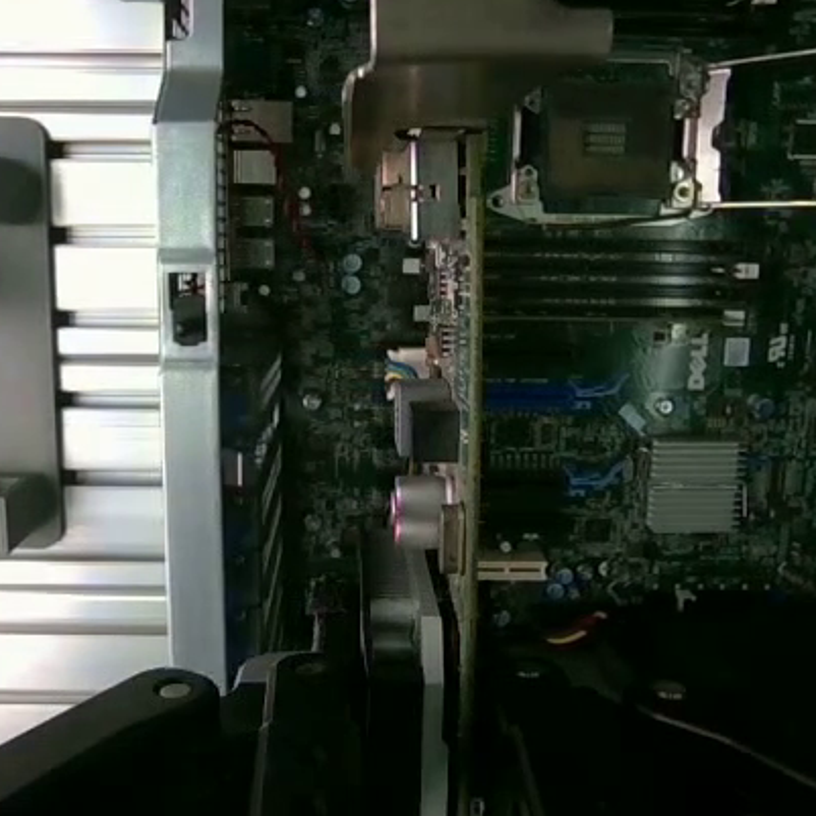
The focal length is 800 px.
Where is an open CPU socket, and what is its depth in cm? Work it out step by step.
Position in the image: (768, 131)
Edge pixels: (678, 53), (686, 215)
Size in the image = √((686 − 678)² + (215 − 53)²) = 162 px
Actual size ≈ 7.1 cm
Depth = focal length × actual size ÷ size in the image = 800 × 7.1 ÷ 162 = 35.1 cm
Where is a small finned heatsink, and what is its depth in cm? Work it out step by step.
Position in the image: (694, 483)
Edge pixels: (692, 440), (692, 534)
Size in the image = 534 − 440 = 94 px
Actual size ≈ 4.6 cm
Depth = focal length × actual size ÷ size in the image = 800 × 4.6 ÷ 94 = 39.1 cm
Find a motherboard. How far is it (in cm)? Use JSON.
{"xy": [727, 371], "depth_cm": 37.4}
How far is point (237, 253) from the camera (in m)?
0.346
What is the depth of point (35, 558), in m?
0.406
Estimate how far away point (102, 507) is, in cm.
40.2
